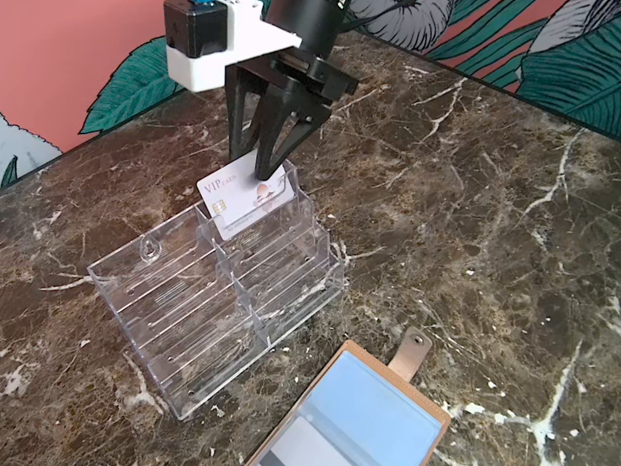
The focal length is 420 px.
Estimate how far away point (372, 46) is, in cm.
72.1
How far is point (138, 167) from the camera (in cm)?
55.1
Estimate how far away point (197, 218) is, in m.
0.37
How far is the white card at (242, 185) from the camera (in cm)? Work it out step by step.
Physical size ≈ 5.5 cm
Edge pixels: (230, 163), (261, 218)
Size in the image = √((261 - 230)² + (218 - 163)²) = 63 px
Distance = focal length · physical size / size in the image = 420 · 5.5 / 63 = 36.7 cm
